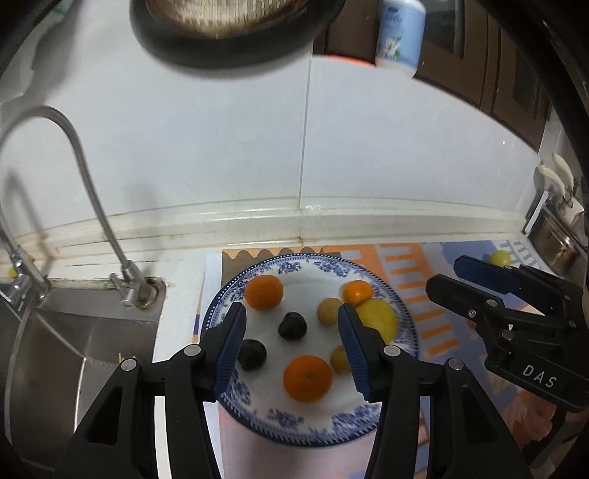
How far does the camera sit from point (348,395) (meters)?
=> 0.166 meters.
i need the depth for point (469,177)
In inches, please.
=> 11.8 inches.
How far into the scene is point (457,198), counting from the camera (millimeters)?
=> 330 millimeters.
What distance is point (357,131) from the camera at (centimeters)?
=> 24.1 centimeters.
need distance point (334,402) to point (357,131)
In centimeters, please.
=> 29.0 centimeters.
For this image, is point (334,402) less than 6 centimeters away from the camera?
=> No.
